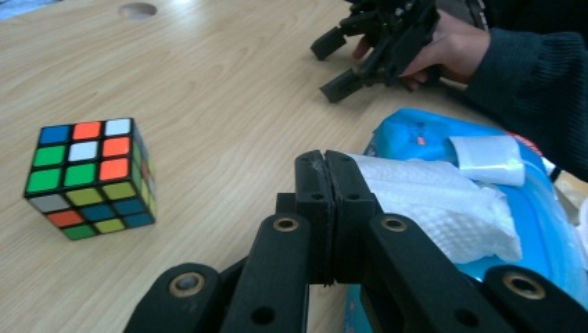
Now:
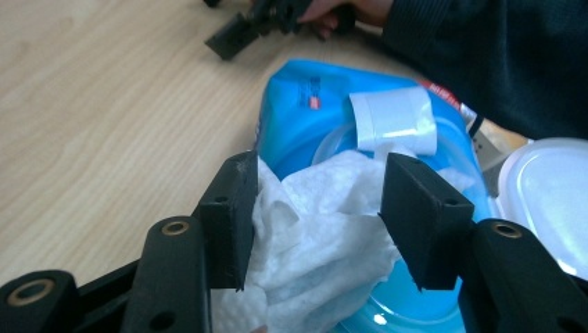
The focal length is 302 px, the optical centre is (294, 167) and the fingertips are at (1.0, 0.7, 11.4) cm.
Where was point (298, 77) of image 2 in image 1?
[407, 121]
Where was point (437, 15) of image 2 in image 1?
[519, 78]
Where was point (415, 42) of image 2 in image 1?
[496, 98]
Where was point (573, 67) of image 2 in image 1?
out of view
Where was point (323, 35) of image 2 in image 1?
[412, 87]
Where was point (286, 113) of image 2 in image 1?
[399, 147]
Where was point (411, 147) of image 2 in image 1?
[502, 179]
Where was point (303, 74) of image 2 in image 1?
[411, 119]
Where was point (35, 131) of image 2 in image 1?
[201, 144]
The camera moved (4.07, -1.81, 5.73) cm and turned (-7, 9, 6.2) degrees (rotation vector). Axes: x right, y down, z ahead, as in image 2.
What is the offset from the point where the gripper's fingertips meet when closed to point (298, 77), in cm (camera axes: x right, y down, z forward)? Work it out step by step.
Match in image 1: (407, 121)
Lens distortion: small
Without the rotation = (407, 121) rotated by (7, -9, -6.2) degrees = (351, 76)
Disparity in x = 351 - 298 = 53 px
Pixels from centre = 351 - 294 = 57 px
Depth = (focal length × move right - pixels from centre × move ahead) / disparity = (302 × 4.07 - 57 × 5.73) / 53 = (1229.14 - 326.61) / 53 = 902.53 / 53 = 17.0 cm
Right of the camera = (x - centre x) × depth / focal length = (298 - 294) × 17.0 / 302 = 0.2 cm
Down from the camera = (y - centre y) × depth / focal length = (77 - 167) × 17.0 / 302 = -5.1 cm
From the fingertips = (right, down, depth) - fingertips = (0.2, -5.1, 17.0) - (1.0, 0.7, 11.4) = (-0.8, -5.8, 5.6) cm
Between the fingers? no
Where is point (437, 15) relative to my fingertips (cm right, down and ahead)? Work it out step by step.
Match in image 1: (519, 78)
Lens distortion: small, but the shift is too small to rely on once the turn is undone
Depth ≈ 25.3 cm
Right of the camera = (x - centre x) × depth / focal length = (437 - 294) × 25.3 / 302 = 12.0 cm
Down from the camera = (y - centre y) × depth / focal length = (15 - 167) × 25.3 / 302 = -12.7 cm
From the fingertips = (right, down, depth) - fingertips = (12.0, -12.7, 25.3) - (1.0, 0.7, 11.4) = (11.0, -13.4, 13.9) cm
Between the fingers? no
